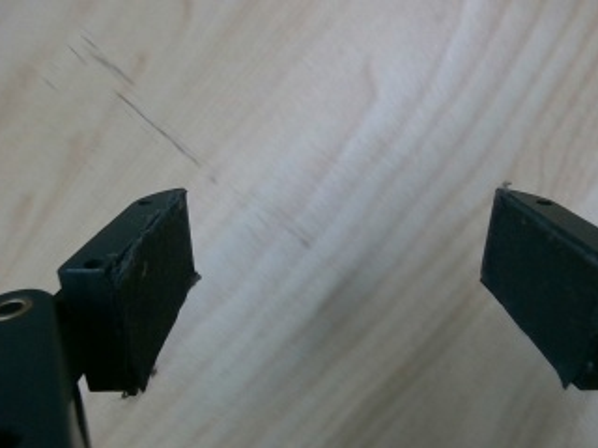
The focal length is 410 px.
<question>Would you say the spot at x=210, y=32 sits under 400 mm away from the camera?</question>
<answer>Yes</answer>
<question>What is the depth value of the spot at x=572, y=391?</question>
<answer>109 mm</answer>
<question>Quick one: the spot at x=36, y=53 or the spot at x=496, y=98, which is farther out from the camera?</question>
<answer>The spot at x=36, y=53</answer>
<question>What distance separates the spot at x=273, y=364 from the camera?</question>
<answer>138 mm</answer>
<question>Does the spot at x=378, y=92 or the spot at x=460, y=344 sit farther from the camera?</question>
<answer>The spot at x=378, y=92</answer>
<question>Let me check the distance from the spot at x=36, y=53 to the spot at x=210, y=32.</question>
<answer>106 mm</answer>
